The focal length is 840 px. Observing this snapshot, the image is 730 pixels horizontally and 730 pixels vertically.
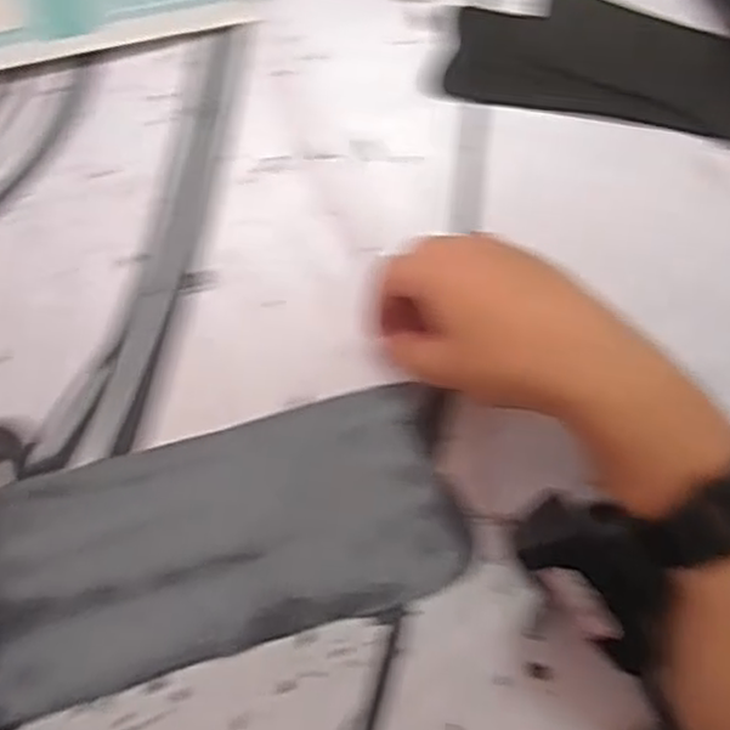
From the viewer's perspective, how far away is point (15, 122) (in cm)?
47.8

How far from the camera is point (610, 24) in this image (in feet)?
1.641

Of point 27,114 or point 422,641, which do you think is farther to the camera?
point 27,114

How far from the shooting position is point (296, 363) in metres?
0.431

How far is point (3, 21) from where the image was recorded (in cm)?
48.7

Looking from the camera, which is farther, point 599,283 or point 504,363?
point 599,283

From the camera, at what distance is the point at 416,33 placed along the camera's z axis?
49.6 cm

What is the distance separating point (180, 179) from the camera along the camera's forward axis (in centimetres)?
46.4

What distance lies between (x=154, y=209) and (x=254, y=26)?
0.454 feet

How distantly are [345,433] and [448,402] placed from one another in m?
0.052

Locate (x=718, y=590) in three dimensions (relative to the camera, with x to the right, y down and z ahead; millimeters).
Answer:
(135, 84, 326)

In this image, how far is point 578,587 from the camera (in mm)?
331

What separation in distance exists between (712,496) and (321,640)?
17.6 cm

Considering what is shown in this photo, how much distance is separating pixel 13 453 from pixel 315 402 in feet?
0.472

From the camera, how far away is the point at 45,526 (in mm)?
399

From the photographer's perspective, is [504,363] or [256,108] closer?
[504,363]

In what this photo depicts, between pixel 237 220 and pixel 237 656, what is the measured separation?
0.711 feet

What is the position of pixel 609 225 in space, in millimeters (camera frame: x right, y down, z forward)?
(134, -77, 448)

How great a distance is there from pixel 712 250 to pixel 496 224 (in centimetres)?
11.6

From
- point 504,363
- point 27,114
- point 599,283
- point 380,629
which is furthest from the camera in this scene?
point 27,114

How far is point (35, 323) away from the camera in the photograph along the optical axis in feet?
1.426

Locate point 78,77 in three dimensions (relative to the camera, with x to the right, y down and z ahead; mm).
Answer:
(-170, -172, 489)

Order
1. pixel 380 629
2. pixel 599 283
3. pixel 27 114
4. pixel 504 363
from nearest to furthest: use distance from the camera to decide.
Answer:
1. pixel 504 363
2. pixel 380 629
3. pixel 599 283
4. pixel 27 114
